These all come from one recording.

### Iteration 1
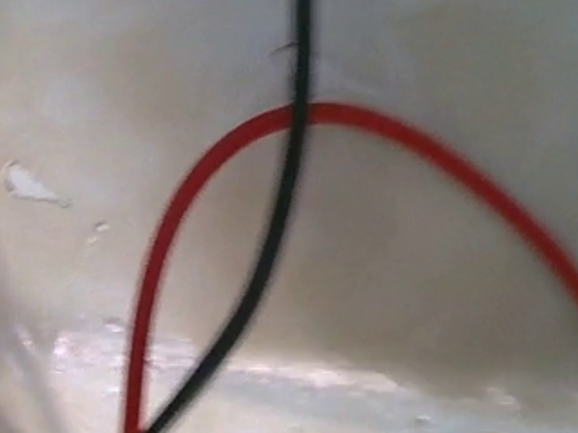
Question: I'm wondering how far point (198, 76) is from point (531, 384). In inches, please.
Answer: 2.9


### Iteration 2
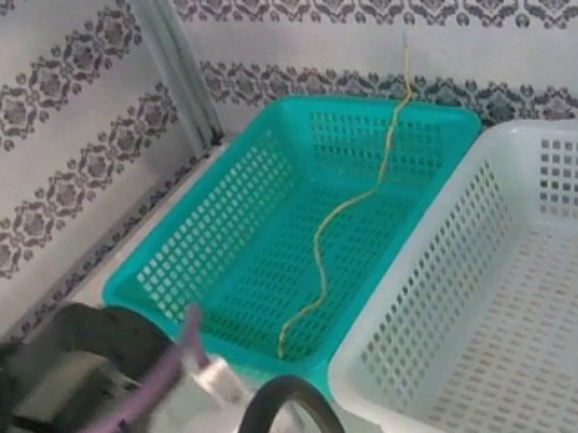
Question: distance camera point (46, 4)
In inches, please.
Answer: 33.1

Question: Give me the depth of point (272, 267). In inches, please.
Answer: 31.3


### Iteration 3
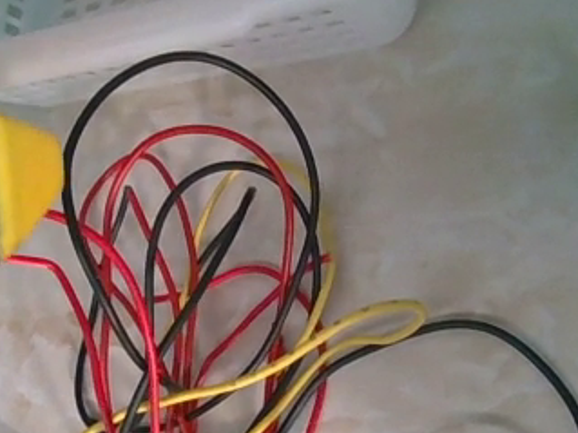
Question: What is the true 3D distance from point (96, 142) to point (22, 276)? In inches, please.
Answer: 3.0

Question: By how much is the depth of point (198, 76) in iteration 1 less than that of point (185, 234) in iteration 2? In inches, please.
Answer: 25.4

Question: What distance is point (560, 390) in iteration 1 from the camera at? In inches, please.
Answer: 4.6

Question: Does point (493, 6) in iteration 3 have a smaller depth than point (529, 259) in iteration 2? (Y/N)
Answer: Y

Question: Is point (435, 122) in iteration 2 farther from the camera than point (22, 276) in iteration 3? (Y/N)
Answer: Y

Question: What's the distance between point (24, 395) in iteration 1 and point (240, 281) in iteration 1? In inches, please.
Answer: 1.9

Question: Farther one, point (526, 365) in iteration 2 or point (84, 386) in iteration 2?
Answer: point (526, 365) in iteration 2

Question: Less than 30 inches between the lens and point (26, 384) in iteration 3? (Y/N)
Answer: Y

